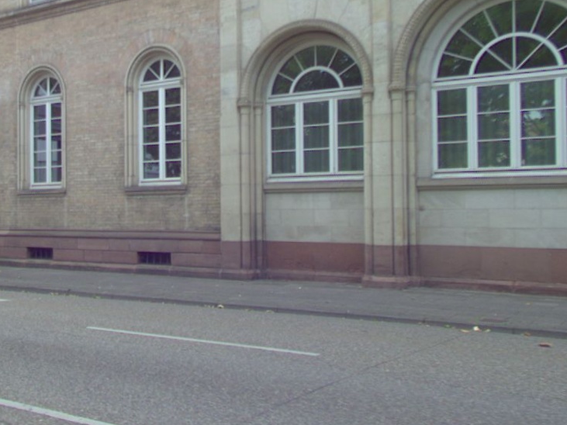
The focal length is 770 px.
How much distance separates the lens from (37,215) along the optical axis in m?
17.0

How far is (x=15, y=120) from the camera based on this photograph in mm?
17303

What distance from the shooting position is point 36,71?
16990 mm

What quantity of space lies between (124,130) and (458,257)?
22.6 ft

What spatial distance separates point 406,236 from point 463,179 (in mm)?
1219

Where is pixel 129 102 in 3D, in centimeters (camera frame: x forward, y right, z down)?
(1580, -317, -222)

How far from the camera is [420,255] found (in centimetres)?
1343

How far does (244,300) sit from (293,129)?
13.1ft

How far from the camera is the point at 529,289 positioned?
1277cm

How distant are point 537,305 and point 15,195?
1119 centimetres

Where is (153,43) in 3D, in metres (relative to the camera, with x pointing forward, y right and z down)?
(15.41, -2.57, -3.32)

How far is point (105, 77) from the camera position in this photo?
16039 millimetres

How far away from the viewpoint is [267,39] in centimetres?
1423

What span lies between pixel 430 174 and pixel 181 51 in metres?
5.23

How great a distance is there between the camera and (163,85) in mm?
15619

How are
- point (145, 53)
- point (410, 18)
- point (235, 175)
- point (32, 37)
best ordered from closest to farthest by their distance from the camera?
point (410, 18)
point (235, 175)
point (145, 53)
point (32, 37)

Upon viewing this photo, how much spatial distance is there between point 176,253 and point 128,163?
7.20ft

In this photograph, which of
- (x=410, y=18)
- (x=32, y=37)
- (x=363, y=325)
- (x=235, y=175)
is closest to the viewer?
(x=363, y=325)

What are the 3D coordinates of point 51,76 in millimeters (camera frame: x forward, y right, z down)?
(17047, -5248, -3037)

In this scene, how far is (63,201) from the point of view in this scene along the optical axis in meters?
16.6

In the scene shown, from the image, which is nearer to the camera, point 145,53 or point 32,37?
point 145,53

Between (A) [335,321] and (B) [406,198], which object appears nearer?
(A) [335,321]

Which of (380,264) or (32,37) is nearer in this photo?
(380,264)
